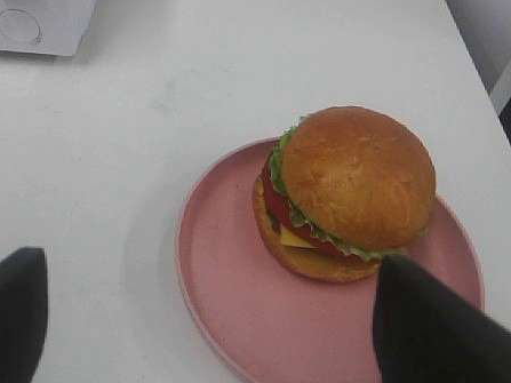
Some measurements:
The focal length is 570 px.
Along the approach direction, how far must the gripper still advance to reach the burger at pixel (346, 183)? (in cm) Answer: around 19.5 centimetres
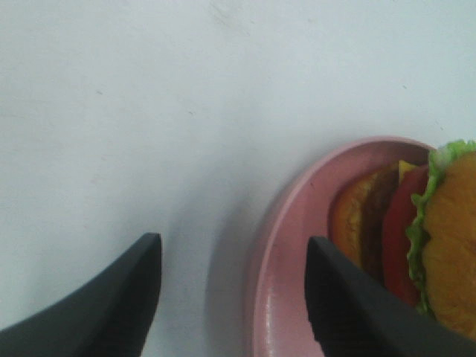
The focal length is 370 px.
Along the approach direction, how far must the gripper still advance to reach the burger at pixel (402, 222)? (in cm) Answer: around 4.2 centimetres
